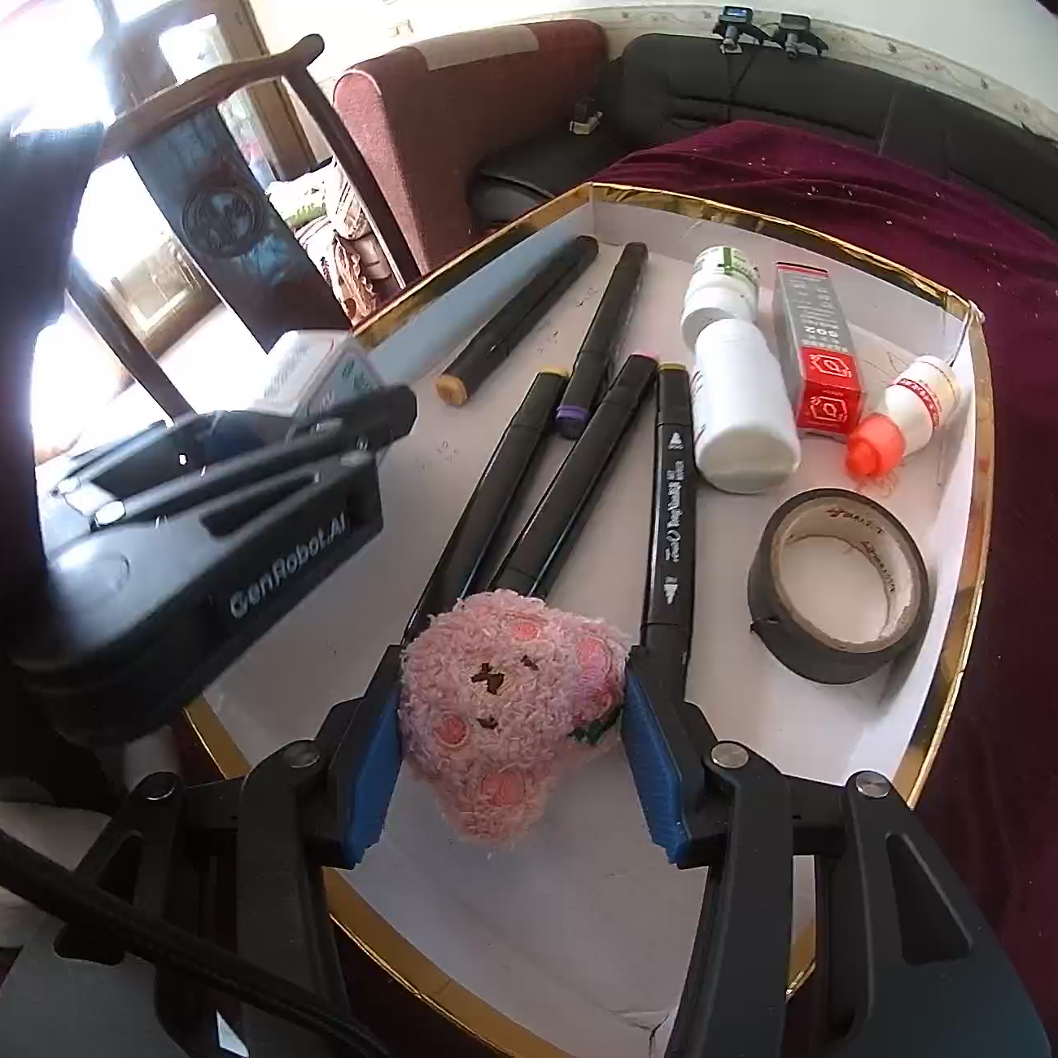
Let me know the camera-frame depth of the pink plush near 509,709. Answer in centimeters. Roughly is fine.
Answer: 10
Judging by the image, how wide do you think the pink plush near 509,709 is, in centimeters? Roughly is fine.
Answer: 5
